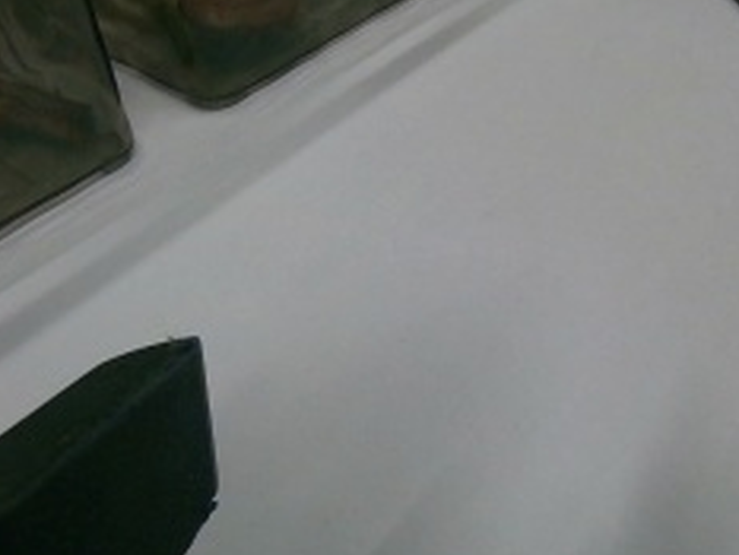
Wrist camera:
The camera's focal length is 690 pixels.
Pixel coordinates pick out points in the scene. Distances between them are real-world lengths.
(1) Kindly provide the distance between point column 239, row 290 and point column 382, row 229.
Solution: 4.1 cm
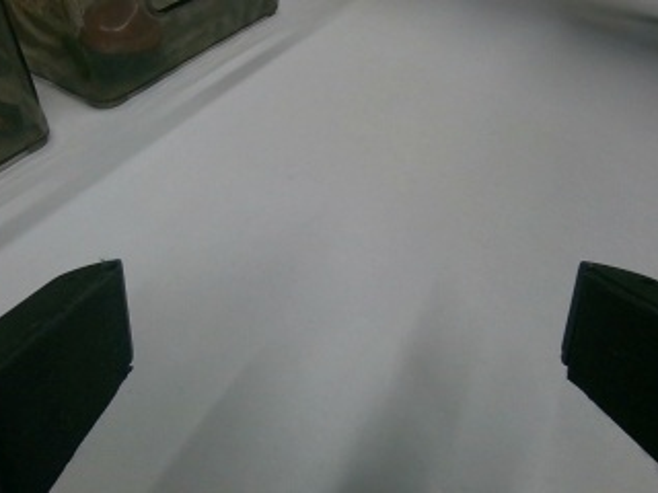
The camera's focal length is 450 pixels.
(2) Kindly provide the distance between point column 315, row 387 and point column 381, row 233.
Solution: 6.9 cm
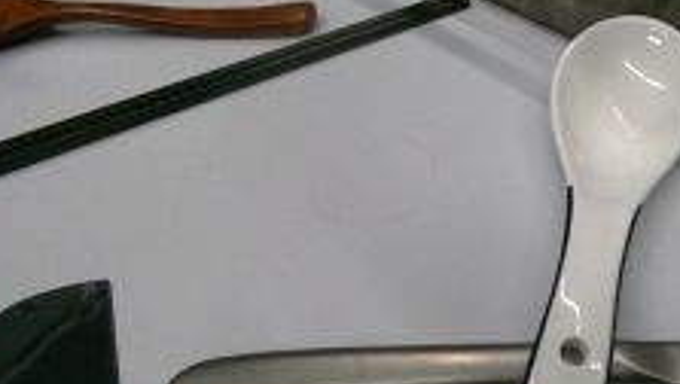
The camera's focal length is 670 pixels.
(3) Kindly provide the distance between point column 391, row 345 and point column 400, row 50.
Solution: 12.4 cm
